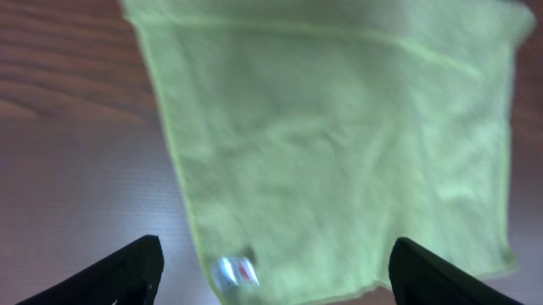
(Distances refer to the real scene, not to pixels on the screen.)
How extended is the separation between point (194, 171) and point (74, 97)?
97mm

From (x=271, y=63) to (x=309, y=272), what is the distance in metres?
0.177

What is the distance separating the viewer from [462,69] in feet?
0.744

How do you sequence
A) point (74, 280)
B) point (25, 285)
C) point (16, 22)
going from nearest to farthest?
point (74, 280) < point (16, 22) < point (25, 285)

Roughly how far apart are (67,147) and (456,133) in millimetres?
302

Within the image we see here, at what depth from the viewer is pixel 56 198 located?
7.81 inches

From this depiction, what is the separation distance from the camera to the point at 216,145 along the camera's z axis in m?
0.210

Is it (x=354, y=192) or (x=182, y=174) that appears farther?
(x=354, y=192)

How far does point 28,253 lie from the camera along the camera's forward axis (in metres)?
0.202

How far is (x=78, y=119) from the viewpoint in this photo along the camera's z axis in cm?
19.2

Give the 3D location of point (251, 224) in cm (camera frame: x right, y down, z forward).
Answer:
(-1.8, 5.8, 22.5)

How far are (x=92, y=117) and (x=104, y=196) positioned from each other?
0.059m

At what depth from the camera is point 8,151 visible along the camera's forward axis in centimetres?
18.8

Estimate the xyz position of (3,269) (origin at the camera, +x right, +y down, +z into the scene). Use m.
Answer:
(-0.198, 0.086, 0.201)

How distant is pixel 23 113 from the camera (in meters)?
0.186

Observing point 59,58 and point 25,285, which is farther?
point 25,285

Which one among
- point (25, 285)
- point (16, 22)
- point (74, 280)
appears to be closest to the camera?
point (74, 280)

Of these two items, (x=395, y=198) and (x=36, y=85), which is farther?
(x=395, y=198)

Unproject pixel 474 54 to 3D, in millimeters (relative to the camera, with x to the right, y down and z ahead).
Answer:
(168, -83, 228)

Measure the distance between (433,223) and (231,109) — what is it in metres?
0.197

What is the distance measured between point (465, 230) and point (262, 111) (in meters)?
0.214

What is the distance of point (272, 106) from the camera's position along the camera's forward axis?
0.211m

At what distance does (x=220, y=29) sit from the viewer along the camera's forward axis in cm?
19.7
